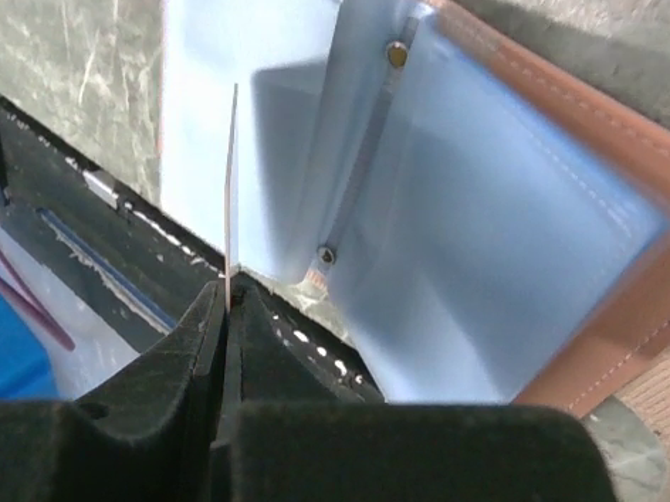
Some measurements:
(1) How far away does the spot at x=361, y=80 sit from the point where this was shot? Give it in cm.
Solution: 14.2 cm
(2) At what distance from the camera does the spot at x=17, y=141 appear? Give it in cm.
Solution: 33.8 cm
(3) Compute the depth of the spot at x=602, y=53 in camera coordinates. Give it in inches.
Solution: 4.6 in
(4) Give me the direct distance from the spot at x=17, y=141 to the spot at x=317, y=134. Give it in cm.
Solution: 26.4 cm
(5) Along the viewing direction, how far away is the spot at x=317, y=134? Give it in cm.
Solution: 15.1 cm
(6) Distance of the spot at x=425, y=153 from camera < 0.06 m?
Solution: nope
